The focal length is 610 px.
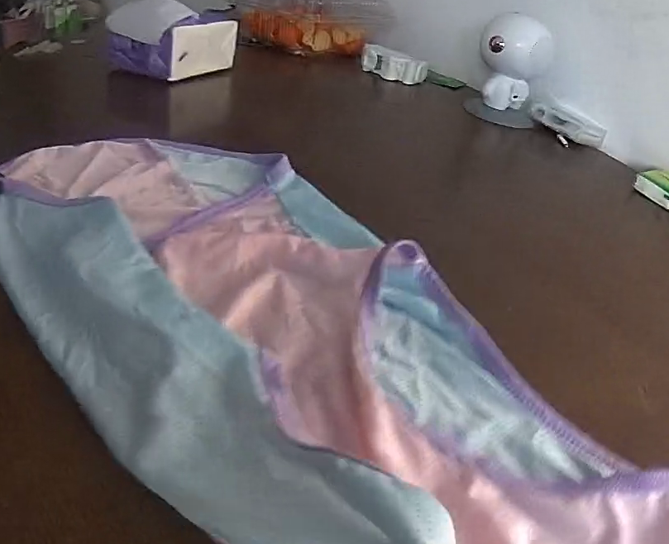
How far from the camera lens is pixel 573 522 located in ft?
0.732

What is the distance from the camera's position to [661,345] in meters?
0.347

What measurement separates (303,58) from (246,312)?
60.6cm

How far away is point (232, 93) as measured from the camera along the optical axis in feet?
2.155

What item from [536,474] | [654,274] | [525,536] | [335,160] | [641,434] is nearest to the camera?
[525,536]

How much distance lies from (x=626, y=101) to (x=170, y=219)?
0.530 m

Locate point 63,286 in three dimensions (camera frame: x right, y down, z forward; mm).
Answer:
(-146, 1, 309)

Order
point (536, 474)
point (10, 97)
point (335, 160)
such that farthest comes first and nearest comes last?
point (10, 97) > point (335, 160) > point (536, 474)

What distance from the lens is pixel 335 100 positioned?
2.196 ft

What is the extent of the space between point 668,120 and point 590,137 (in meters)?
0.096

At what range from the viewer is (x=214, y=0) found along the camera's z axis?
55.84 inches

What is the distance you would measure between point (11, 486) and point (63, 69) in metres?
0.683

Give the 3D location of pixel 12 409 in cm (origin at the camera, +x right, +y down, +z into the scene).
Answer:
(-15.1, 5.4, 25.3)

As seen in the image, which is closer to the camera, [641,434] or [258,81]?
[641,434]

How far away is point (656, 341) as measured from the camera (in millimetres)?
348

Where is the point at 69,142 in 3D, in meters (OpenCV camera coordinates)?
(-0.242, -0.128, 0.520)

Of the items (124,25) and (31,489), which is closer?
(31,489)

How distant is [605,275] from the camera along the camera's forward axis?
412mm

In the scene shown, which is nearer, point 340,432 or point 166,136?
point 340,432

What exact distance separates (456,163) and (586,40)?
11.47 inches

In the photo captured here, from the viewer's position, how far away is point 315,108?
634 millimetres

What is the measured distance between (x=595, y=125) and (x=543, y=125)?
2.49 inches

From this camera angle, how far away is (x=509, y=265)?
0.399 m
